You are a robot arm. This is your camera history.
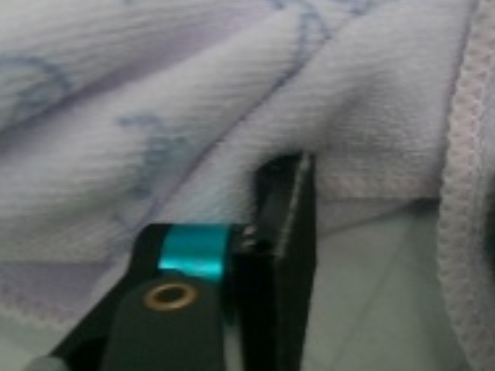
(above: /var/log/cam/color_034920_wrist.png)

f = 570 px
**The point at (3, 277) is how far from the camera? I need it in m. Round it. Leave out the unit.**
0.11

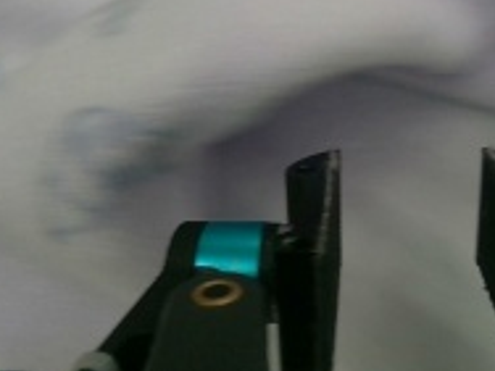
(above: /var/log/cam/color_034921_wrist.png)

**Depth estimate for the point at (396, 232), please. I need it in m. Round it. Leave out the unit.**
0.13

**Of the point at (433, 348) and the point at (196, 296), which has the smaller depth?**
point at (196, 296)

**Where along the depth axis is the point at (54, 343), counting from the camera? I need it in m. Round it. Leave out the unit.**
0.14

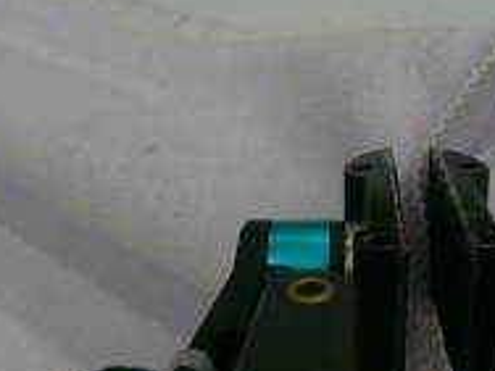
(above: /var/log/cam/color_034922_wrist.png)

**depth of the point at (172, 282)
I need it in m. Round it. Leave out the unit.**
0.18

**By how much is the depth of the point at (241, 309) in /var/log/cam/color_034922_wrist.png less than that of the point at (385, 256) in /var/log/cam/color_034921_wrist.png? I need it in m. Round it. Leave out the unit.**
0.05

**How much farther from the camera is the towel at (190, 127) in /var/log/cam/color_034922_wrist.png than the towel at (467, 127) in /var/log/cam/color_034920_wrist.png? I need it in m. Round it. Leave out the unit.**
0.09

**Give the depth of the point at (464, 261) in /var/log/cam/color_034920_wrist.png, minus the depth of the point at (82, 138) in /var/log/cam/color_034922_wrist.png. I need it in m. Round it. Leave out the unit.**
-0.10

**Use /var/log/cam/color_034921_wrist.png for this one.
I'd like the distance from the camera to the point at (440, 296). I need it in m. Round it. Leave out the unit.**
0.12

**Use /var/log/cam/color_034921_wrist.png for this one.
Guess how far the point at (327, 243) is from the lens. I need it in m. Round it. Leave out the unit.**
0.08

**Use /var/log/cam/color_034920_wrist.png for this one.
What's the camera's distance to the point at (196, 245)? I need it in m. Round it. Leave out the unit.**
0.08

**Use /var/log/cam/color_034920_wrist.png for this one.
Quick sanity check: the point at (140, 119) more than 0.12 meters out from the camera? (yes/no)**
No.

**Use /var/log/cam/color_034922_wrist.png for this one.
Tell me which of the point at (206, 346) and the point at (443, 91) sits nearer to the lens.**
point at (206, 346)

